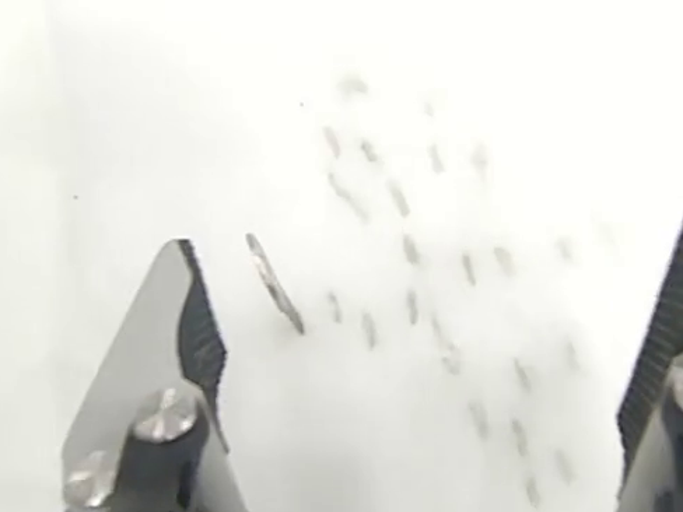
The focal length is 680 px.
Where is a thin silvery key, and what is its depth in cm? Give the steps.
Pixel: (275, 283)
Endpoints: (246, 234), (300, 334)
Apparent size = √((300 - 246)² + (334 - 234)²) = 114 px
Real size ≈ 2.9 cm
Depth = focal length · real size / apparent size = 680 · 2.9 / 114 = 17.3 cm
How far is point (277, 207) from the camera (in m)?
0.172
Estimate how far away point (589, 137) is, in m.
0.186
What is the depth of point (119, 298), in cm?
16.3
